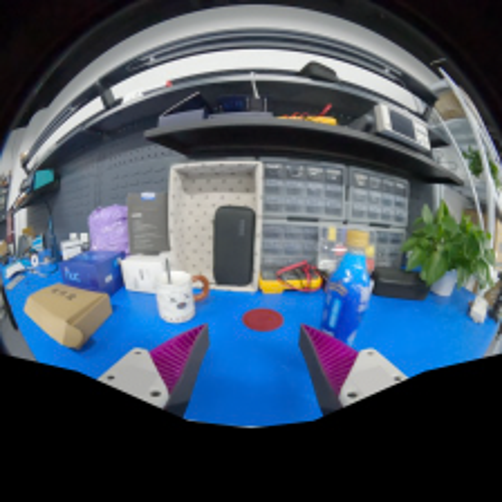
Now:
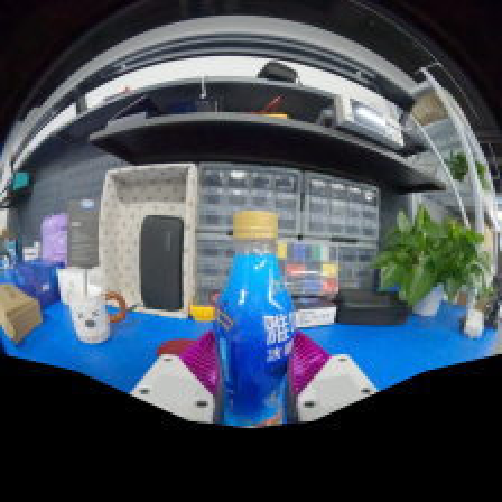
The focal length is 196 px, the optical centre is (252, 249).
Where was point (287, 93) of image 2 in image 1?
[329, 92]
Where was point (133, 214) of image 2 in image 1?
[199, 203]
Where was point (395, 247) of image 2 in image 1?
[420, 234]
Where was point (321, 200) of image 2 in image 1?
[362, 191]
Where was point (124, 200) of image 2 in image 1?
[188, 191]
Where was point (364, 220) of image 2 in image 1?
[395, 209]
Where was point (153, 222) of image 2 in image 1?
[227, 213]
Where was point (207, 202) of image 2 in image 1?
[268, 193]
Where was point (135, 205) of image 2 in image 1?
[200, 195]
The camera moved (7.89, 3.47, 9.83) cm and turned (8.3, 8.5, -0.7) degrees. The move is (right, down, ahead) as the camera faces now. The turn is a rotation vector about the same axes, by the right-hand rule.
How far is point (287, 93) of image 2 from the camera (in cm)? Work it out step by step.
Match in image 1: (329, 92)
Lens distortion: too large to triangulate
Depth ≈ 43.0 cm
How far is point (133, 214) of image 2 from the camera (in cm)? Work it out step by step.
Match in image 1: (199, 203)
Lens distortion: too large to triangulate
Depth ≈ 44.7 cm
